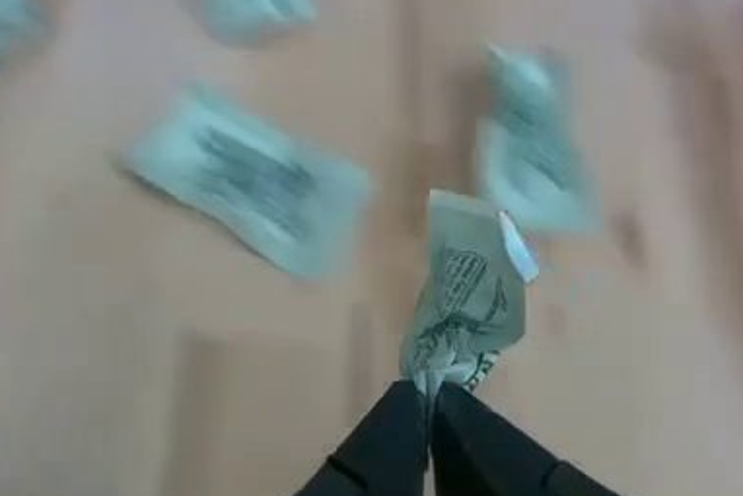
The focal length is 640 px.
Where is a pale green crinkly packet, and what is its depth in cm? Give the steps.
Pixel: (281, 191)
Endpoints: (161, 123), (353, 238)
Size in the image = sqrt((353 - 161)**2 + (238 - 123)**2) = 224 px
True size ~ 5.9 cm
Depth = focal length * true size / size in the image = 640 * 5.9 / 224 = 16.9 cm
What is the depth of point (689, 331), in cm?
18.7
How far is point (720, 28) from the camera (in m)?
0.230
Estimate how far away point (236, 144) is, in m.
0.171
